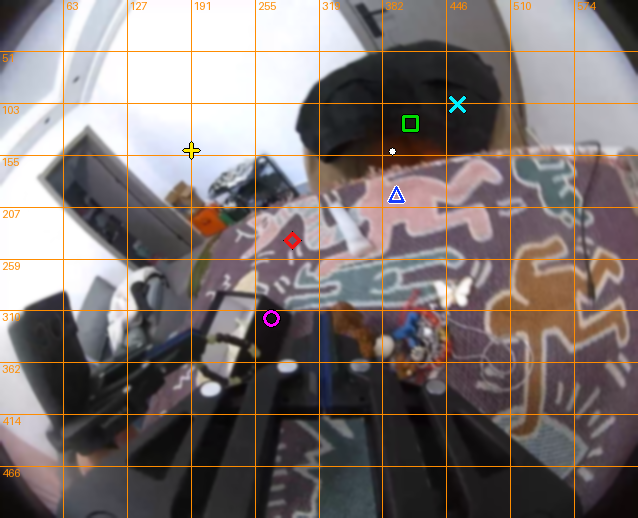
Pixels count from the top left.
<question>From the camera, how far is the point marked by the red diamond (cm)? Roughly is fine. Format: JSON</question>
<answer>{"value_cm": 42}</answer>
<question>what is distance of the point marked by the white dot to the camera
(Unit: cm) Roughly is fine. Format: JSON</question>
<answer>{"value_cm": 51}</answer>
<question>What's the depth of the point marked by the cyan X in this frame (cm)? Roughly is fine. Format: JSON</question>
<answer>{"value_cm": 35}</answer>
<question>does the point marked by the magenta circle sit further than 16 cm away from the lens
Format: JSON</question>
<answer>{"value": true}</answer>
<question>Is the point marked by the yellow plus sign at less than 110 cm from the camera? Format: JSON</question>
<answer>{"value": false}</answer>
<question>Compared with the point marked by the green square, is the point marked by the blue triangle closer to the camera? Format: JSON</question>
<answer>{"value": true}</answer>
